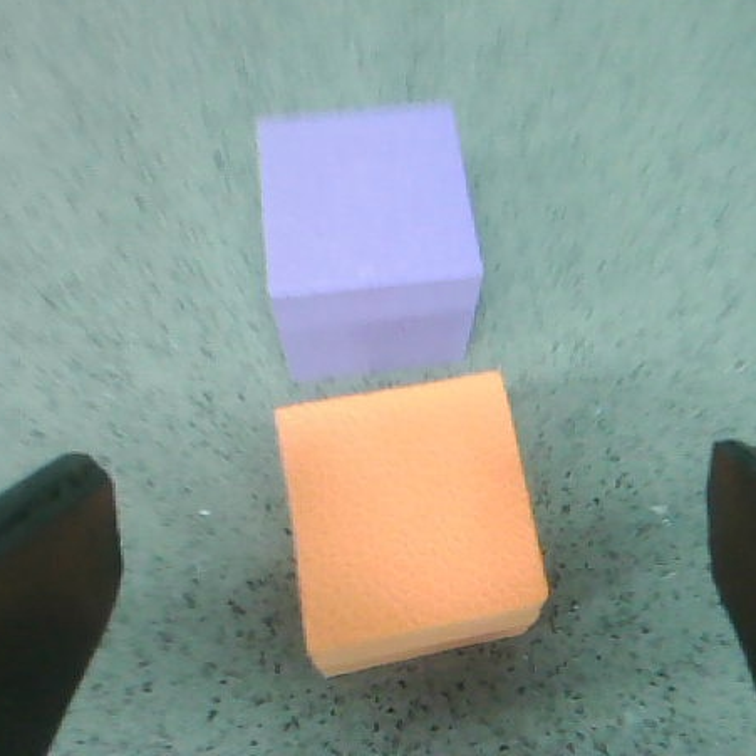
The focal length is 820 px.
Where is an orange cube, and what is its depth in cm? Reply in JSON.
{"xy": [409, 520], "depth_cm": 18.3}
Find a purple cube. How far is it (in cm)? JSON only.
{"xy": [367, 228], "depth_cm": 21.7}
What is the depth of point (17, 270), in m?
0.28
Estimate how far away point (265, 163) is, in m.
0.22
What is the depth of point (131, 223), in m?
0.28
